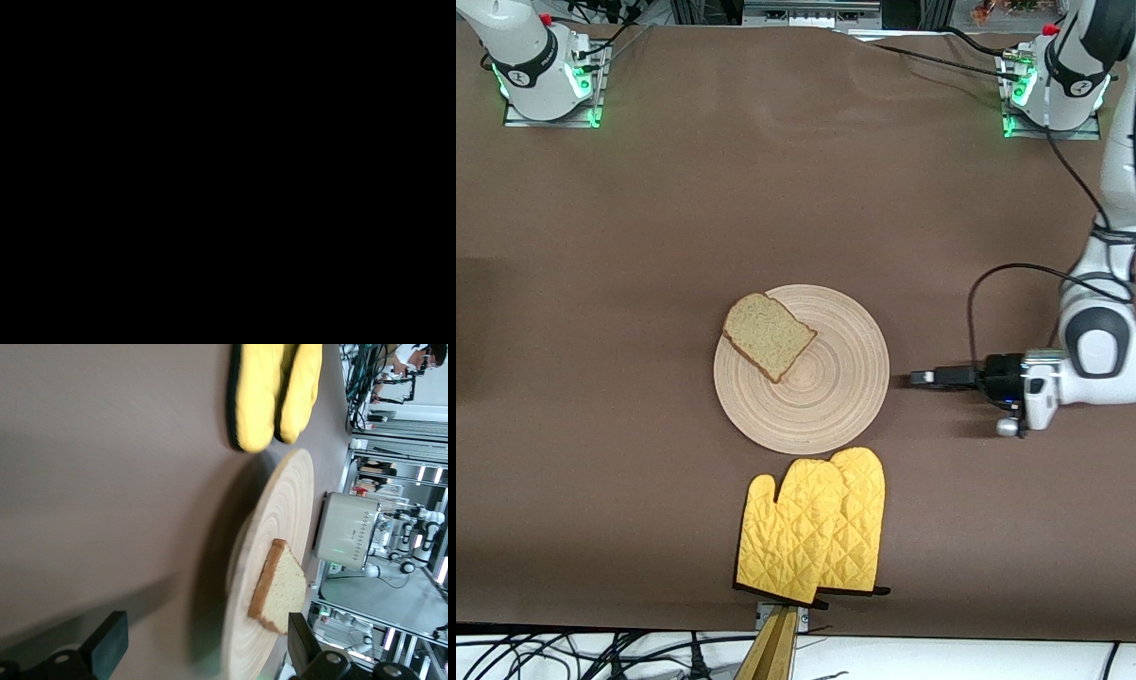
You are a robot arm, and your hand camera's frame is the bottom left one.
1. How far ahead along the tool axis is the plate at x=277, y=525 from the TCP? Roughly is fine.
14 cm.
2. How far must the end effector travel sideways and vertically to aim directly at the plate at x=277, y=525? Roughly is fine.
7 cm to the right, 4 cm up.
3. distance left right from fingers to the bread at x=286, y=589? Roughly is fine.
8 cm to the right.
